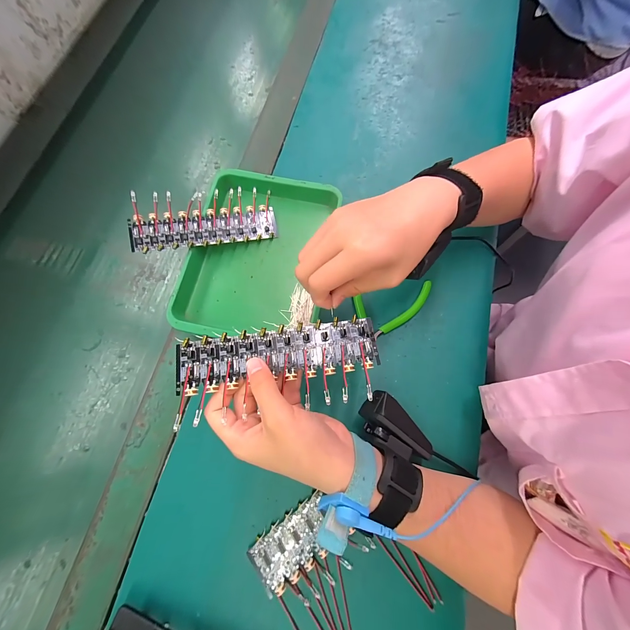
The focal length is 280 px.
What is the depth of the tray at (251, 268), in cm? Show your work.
Endpoints: (277, 177), (220, 334)
Real size ≈ 20.5 cm
Apparent size = √((277 − 220)² + (334 − 177)²) = 167 px
Depth = focal length × real size ÷ apparent size = 280 × 20.5 ÷ 167 = 34.4 cm
